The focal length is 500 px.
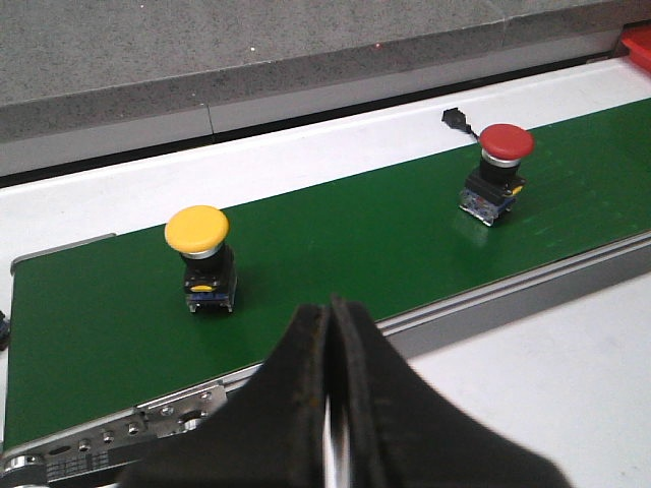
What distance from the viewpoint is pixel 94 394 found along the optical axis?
0.310m

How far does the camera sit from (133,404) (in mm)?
305

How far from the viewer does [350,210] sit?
1.370 ft

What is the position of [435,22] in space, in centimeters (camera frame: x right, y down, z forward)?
(13.0, -23.6, 59.5)

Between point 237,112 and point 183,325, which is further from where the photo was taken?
point 237,112

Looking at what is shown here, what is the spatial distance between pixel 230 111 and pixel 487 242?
1.088ft

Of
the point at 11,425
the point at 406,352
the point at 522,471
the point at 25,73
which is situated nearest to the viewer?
the point at 522,471

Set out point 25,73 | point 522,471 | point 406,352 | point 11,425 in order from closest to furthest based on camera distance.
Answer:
point 522,471 → point 11,425 → point 406,352 → point 25,73

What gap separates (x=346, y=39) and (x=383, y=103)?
0.346 ft

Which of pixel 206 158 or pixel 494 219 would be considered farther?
pixel 206 158

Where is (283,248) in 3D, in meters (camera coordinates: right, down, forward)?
(-0.034, 0.021, 0.390)

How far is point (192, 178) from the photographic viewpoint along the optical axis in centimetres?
54.9

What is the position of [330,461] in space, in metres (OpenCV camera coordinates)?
(0.001, 0.054, 0.114)

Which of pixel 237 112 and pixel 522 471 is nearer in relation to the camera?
pixel 522 471

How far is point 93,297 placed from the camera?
360 millimetres

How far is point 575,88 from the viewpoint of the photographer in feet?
2.188

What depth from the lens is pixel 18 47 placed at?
0.559m

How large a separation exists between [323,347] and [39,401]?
28.5 centimetres

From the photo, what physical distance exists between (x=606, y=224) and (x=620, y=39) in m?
0.431

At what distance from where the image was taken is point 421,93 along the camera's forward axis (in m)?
0.653

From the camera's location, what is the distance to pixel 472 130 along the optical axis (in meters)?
0.603

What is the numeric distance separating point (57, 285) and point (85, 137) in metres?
0.226

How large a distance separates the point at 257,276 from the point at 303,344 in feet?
0.918
